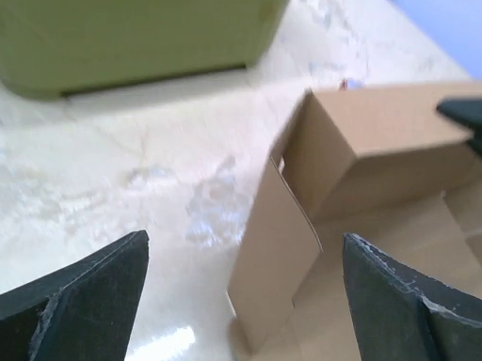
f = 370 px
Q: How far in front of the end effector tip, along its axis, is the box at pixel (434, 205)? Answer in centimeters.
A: Roughly 19.8 centimeters.
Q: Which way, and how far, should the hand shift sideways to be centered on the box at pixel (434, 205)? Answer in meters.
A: Right by 0.222 meters.
